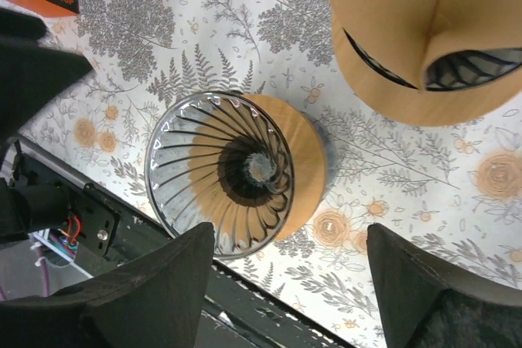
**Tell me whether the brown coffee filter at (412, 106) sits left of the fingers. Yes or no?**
no

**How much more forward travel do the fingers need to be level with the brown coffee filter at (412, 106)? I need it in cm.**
8 cm

